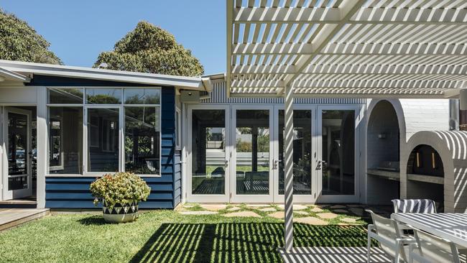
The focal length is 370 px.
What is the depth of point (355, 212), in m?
7.879
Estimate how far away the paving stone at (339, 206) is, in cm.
839.8
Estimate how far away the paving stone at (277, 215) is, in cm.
741.4
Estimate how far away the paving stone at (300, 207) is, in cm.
843.8
